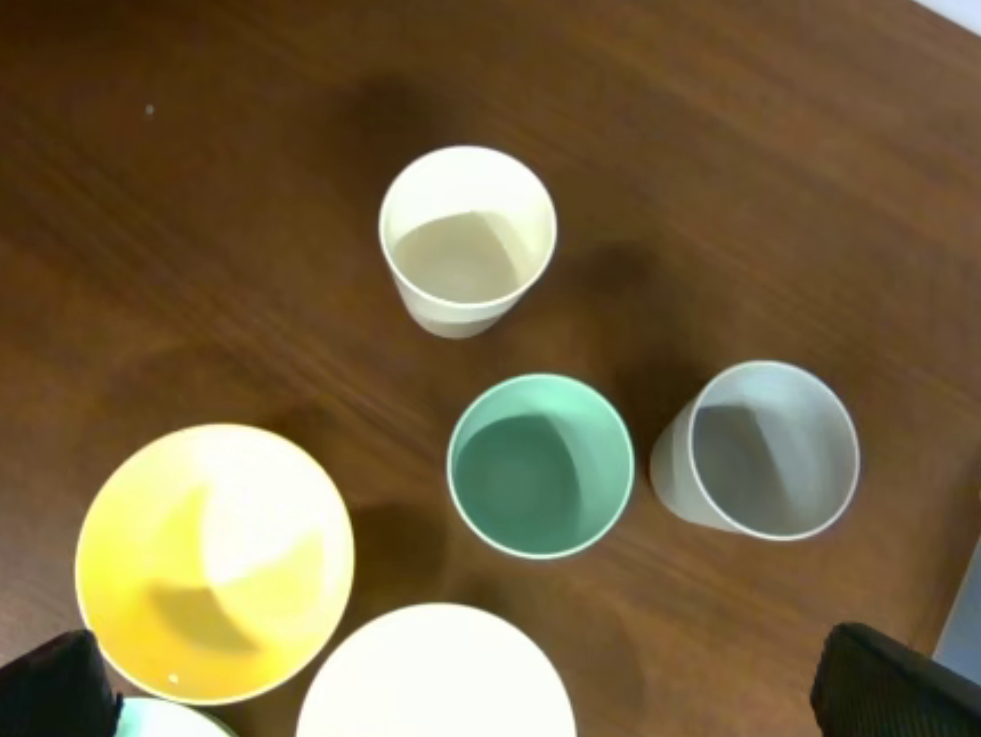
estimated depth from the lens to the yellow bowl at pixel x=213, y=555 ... 0.367 m
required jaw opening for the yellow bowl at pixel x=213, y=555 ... 0.119 m
